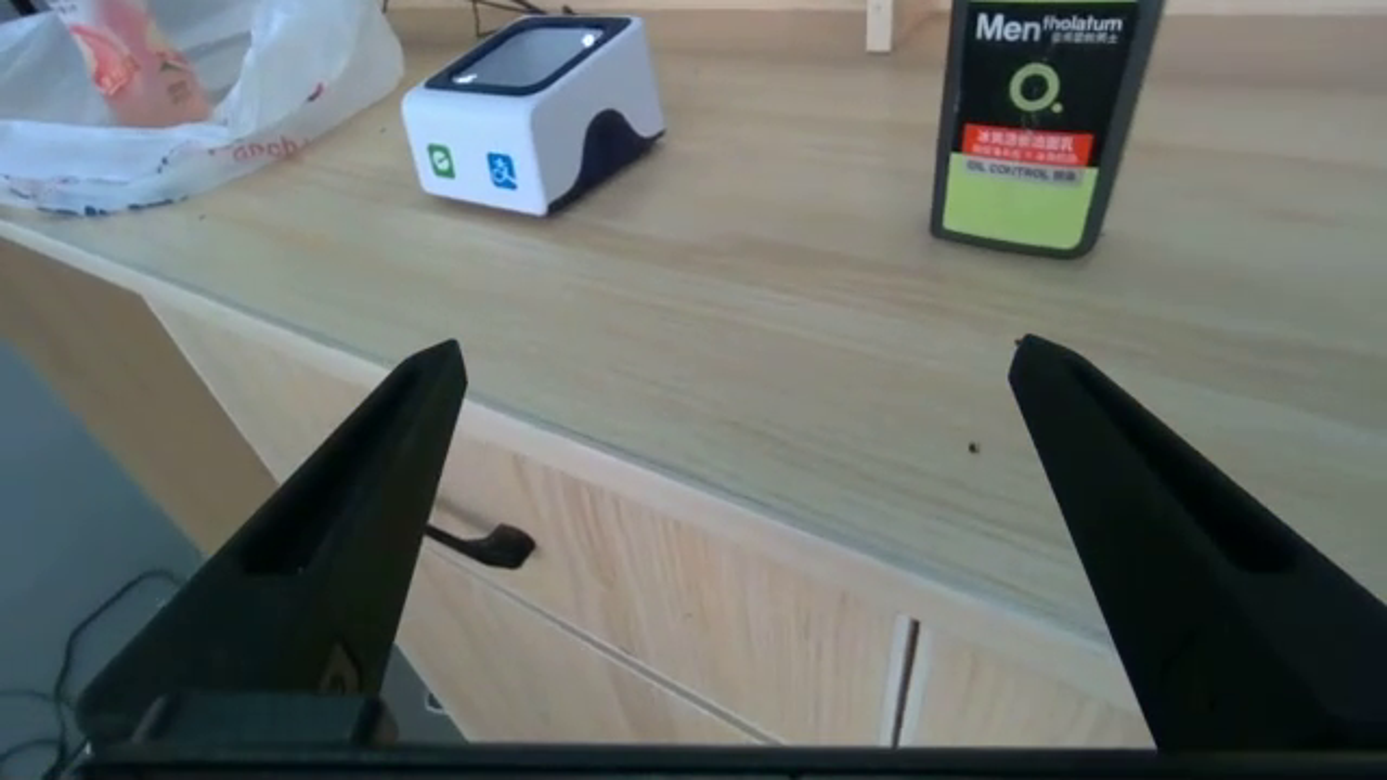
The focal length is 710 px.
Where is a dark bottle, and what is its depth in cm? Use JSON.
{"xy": [1043, 120], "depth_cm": 23.6}
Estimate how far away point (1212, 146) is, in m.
0.315
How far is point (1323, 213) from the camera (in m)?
0.266
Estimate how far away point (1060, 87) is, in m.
0.228
